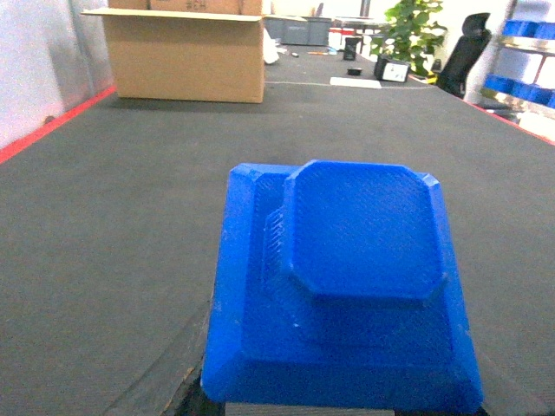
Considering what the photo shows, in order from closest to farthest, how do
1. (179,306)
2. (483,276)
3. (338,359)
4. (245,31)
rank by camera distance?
(338,359) < (179,306) < (483,276) < (245,31)

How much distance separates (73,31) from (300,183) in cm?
125.4

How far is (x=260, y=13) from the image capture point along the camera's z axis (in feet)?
3.23

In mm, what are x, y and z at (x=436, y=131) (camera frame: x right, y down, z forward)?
(425, -243, 987)

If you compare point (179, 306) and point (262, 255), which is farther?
point (179, 306)

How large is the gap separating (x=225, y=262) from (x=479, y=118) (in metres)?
1.28

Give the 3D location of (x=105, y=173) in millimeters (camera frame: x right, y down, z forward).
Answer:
(-337, -81, 652)

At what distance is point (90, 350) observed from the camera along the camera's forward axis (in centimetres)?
32.8

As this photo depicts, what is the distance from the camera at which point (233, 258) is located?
0.07m

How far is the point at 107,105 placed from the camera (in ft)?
3.41

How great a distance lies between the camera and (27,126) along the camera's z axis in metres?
0.82

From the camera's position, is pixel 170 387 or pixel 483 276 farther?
pixel 483 276

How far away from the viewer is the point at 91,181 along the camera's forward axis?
2.038ft

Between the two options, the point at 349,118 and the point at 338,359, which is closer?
the point at 338,359

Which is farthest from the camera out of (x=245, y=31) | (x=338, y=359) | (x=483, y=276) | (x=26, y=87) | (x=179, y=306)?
(x=245, y=31)

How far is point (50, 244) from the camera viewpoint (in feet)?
1.51

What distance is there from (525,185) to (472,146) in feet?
0.73

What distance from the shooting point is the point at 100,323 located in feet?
1.16

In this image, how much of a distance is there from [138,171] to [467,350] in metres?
0.69

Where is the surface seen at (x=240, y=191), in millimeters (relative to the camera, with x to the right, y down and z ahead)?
(-9, -5, 72)

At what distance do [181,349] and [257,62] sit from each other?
110.6 cm

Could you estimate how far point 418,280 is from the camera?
0.206 feet

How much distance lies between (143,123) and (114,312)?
0.67m
